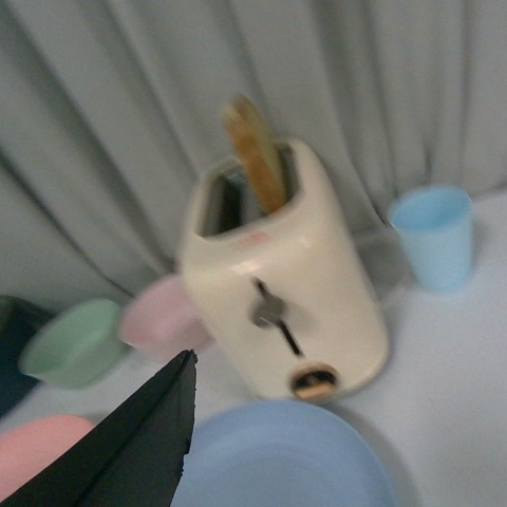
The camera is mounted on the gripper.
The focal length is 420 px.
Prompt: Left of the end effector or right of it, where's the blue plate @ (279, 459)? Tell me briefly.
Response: The blue plate @ (279, 459) is positioned to the gripper's left.

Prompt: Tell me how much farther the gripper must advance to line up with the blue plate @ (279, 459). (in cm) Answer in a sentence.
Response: The axial distance from the jaws to the blue plate @ (279, 459) is 14.6 cm.

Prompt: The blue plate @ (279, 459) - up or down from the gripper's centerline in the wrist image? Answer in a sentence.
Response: As shown by the wrist cam, the gripper reaches the blue plate @ (279, 459) in aim by moving down.

